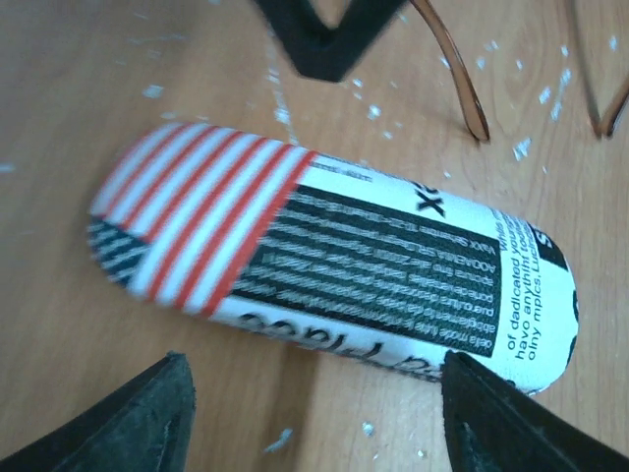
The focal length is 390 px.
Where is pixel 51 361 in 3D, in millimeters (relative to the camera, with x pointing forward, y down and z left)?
(124, 41, 85)

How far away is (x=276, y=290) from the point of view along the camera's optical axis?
0.104 meters

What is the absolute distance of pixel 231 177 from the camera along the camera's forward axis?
11.1 cm

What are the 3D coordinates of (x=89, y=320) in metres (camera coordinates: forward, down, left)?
(0.129, 0.028, 0.075)

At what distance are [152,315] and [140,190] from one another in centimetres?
4.8

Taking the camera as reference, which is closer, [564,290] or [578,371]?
[564,290]

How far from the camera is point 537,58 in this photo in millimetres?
191

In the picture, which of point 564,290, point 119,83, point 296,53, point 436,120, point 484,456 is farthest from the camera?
point 436,120

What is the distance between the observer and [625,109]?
19.3 centimetres

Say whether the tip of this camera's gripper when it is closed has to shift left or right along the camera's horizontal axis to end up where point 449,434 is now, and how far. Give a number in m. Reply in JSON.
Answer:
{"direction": "right", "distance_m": 0.032}

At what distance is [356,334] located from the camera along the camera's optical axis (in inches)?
4.26

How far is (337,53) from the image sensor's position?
10.1cm

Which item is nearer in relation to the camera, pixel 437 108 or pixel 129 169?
pixel 129 169

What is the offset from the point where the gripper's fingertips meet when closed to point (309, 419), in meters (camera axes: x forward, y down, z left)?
(0.038, 0.029, 0.002)

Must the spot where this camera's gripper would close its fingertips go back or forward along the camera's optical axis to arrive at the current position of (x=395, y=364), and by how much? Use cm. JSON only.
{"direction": "forward", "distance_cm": 2.2}

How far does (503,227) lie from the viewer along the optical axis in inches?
5.01

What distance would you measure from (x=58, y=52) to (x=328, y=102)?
109mm

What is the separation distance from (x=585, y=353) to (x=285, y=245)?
0.138 metres

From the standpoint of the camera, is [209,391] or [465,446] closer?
[465,446]

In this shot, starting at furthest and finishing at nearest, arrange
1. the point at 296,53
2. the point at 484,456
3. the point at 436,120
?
the point at 436,120 > the point at 296,53 > the point at 484,456

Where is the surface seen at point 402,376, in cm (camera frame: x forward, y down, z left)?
(14.2, 5.2, -3.4)

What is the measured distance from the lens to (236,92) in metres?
0.158

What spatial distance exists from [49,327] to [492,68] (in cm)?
21.6

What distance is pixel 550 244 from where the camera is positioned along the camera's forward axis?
13.4 centimetres

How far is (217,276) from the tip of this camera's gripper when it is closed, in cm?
3.6

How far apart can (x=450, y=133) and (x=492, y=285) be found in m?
0.083

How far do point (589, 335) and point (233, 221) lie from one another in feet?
0.507
